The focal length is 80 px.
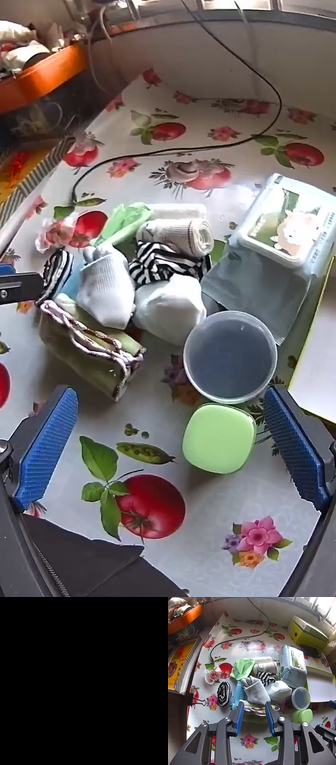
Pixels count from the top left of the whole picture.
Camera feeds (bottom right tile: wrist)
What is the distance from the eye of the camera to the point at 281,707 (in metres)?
0.247

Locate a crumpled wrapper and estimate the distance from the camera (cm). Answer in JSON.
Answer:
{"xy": [213, 676], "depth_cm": 25.3}

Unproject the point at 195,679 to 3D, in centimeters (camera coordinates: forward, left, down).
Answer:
(26.3, 22.9, -1.0)

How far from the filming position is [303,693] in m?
0.208

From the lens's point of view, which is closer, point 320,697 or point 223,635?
point 320,697

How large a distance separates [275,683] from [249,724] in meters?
0.151

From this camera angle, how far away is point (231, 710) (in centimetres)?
23.7

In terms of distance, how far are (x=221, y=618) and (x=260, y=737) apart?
0.595 meters

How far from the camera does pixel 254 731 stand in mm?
214

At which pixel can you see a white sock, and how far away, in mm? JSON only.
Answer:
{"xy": [278, 690], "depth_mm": 213}

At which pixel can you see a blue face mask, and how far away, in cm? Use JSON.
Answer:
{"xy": [237, 696], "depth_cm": 22.2}

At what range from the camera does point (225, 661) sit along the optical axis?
0.301 meters

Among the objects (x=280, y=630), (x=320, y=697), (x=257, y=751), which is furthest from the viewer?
(x=280, y=630)

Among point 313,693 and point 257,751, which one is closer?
point 257,751

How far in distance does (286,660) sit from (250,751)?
1.101 feet

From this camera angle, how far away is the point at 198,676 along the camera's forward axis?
26.9 centimetres

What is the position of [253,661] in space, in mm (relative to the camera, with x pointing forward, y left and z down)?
(264, -5, -64)

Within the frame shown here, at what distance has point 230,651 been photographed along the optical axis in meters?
0.320

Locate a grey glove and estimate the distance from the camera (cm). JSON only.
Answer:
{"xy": [255, 692], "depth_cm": 20.1}

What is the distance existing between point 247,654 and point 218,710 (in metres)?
0.237

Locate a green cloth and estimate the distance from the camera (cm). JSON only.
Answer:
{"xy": [242, 668], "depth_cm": 26.1}

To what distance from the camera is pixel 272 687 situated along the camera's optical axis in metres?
0.232

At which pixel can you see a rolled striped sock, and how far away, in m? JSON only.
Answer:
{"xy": [224, 695], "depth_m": 0.226}
